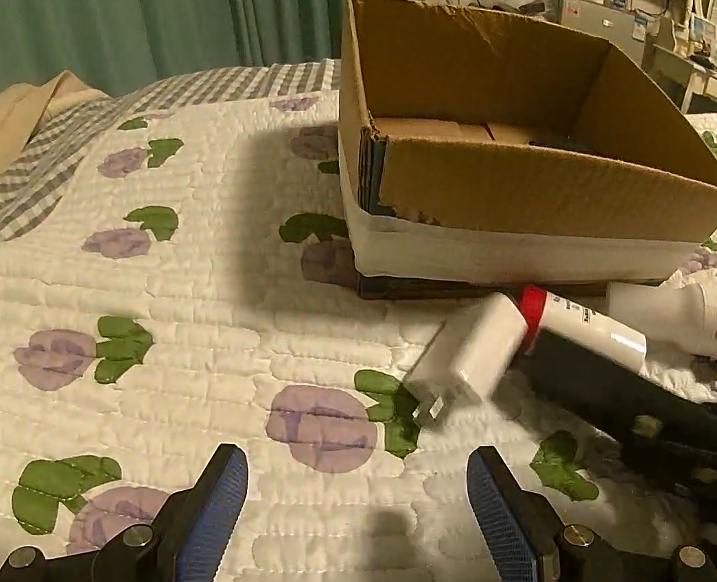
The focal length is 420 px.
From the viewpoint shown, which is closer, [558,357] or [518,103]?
[558,357]

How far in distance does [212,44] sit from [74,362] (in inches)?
76.32

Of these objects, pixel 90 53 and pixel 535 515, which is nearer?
pixel 535 515

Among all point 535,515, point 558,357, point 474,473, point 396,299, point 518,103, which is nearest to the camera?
point 535,515

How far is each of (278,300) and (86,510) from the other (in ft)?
0.45

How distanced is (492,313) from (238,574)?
15.1cm

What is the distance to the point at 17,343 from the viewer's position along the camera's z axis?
0.530 ft

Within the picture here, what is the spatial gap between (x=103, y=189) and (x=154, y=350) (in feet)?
0.57

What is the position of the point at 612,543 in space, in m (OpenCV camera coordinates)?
(0.104, 0.098, 0.125)

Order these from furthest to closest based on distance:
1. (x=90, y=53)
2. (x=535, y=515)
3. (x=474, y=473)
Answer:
(x=90, y=53)
(x=474, y=473)
(x=535, y=515)

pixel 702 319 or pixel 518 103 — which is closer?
pixel 702 319

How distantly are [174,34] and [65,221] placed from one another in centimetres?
150.4

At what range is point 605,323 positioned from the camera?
0.19 metres

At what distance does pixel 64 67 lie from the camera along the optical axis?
2.780ft

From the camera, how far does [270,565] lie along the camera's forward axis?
0.12m

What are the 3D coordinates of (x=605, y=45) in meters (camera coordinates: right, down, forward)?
(0.200, -0.211, 0.262)

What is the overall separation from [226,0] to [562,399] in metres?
2.22

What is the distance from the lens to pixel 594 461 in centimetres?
15.7

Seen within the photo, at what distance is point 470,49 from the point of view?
0.914 ft

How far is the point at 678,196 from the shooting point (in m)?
0.16

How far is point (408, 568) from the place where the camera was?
12.2 centimetres

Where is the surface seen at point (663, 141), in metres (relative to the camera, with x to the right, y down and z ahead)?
(0.210, -0.112, 0.225)

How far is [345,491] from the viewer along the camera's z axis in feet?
0.49
